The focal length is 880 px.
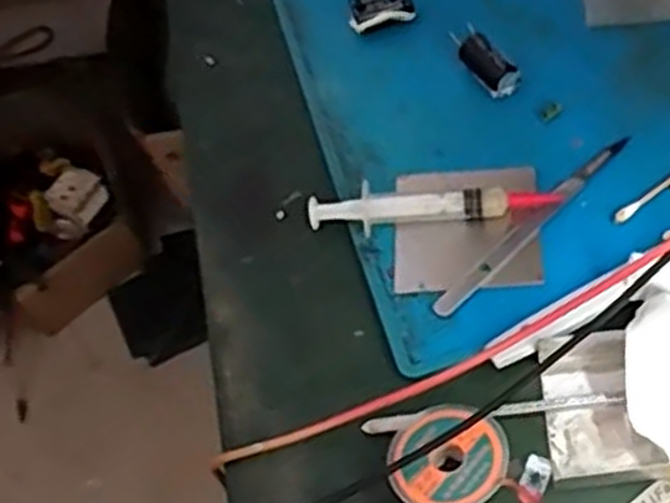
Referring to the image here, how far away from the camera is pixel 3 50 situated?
1.68 m

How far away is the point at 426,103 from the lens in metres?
0.46

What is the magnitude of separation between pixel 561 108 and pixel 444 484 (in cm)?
20.6

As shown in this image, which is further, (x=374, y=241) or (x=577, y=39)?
(x=577, y=39)

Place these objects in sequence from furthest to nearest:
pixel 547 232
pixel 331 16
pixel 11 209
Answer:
pixel 11 209
pixel 331 16
pixel 547 232

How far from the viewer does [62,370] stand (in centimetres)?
134.7

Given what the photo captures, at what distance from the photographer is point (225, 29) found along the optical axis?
517 mm

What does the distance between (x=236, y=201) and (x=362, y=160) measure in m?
0.06

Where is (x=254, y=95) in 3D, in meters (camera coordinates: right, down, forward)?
(-0.036, -0.079, 0.481)

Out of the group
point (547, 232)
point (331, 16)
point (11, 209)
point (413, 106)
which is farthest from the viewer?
point (11, 209)

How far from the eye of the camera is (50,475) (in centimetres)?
125.3

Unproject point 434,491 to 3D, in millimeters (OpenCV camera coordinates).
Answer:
(38, 91, 334)

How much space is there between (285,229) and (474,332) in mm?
109

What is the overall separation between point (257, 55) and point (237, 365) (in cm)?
18.2

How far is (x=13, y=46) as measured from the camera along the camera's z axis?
1665 mm

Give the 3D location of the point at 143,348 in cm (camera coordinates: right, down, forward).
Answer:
(-25.4, 13.8, 134.6)

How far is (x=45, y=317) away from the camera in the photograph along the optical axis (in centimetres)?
136.5

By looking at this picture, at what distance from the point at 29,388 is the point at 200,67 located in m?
0.94

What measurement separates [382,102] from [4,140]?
1.20 m

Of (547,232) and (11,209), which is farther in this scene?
(11,209)

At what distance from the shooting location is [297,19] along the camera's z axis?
0.52m

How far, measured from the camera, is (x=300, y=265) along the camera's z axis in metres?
0.42
